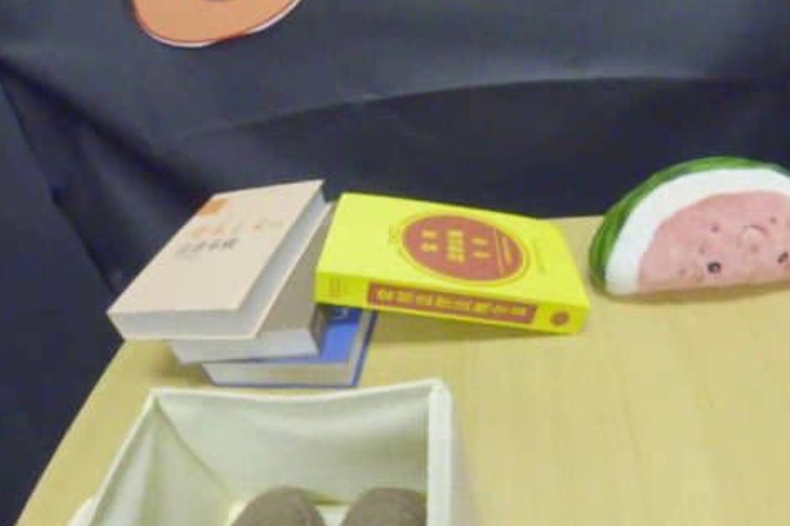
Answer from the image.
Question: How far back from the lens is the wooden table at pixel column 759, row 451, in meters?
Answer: About 0.359m

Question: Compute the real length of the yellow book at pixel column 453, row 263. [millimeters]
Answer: About 268mm

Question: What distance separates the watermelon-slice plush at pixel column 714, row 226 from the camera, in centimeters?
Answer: About 47.3cm

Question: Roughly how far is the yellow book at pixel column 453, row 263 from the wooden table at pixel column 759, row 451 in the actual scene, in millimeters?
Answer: About 352mm

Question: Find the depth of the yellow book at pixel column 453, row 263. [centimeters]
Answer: About 53.2cm

